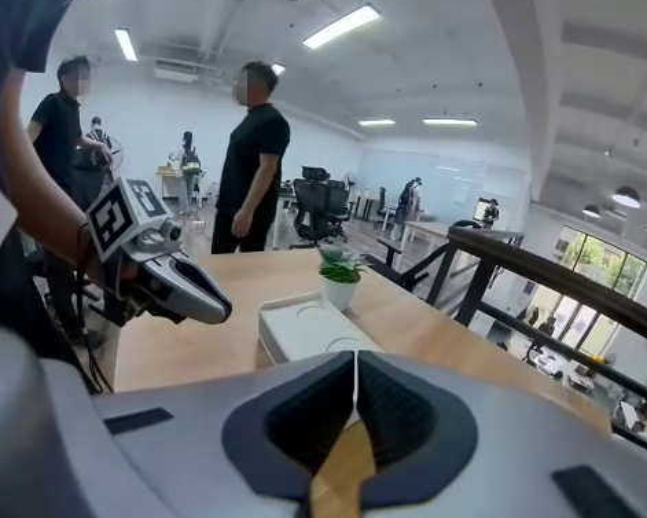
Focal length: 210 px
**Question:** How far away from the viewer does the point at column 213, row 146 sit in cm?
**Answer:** 434cm

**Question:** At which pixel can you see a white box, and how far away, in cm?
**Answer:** column 309, row 327, 38cm

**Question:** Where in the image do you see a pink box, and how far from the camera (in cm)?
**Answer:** not found

